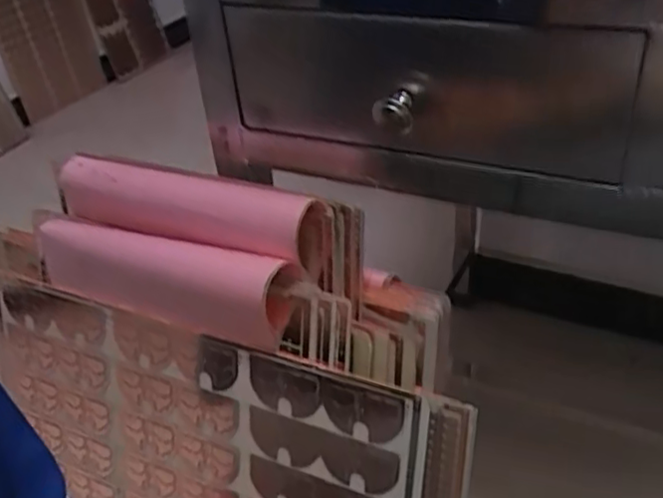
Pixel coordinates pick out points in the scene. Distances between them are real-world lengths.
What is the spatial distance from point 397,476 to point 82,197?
12.05 inches

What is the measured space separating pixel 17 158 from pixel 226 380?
1.631 meters

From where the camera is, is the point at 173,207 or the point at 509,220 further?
the point at 509,220

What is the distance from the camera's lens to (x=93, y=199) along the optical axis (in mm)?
497

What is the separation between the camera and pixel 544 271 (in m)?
1.131

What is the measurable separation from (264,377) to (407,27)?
0.254 metres

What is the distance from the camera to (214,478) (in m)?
0.528

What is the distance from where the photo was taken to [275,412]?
480 millimetres

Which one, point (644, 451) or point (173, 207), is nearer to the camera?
point (173, 207)

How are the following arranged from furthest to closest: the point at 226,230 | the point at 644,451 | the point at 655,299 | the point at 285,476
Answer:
the point at 655,299 → the point at 644,451 → the point at 285,476 → the point at 226,230

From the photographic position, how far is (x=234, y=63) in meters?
0.449

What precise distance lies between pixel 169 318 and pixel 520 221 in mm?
720

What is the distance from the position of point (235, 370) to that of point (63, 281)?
0.167 meters

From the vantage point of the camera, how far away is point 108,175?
1.606 feet

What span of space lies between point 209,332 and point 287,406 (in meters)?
0.077

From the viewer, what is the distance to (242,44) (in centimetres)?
43.4

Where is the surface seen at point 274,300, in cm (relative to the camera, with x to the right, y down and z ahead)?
(-3.8, 3.4, 44.8)

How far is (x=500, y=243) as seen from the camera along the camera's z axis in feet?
3.736

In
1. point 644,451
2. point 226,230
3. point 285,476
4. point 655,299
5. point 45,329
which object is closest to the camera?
point 226,230

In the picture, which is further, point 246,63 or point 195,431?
point 195,431

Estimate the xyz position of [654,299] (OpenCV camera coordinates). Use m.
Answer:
(0.515, 0.080, 1.064)

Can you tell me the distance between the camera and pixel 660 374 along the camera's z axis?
1129 millimetres

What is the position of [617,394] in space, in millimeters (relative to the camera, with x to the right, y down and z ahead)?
(393, 200, 915)
